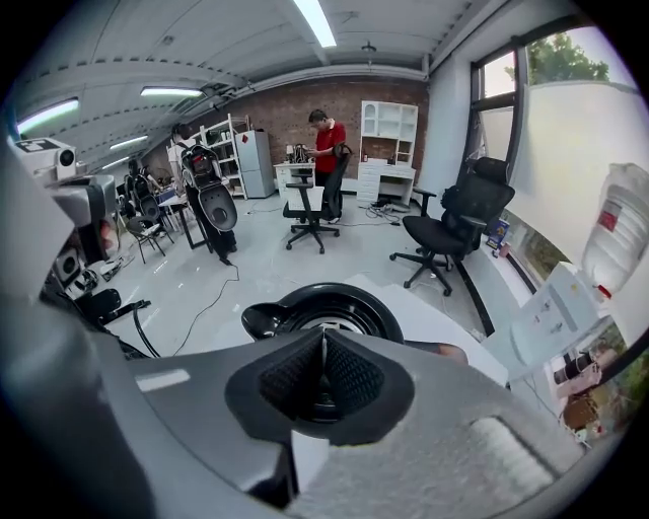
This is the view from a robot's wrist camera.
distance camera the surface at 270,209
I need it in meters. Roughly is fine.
approx. 2.7 metres
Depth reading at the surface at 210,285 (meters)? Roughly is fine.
approx. 1.3 metres
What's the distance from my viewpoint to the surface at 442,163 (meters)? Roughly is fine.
approx. 1.7 metres
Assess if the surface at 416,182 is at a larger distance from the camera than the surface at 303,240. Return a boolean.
true
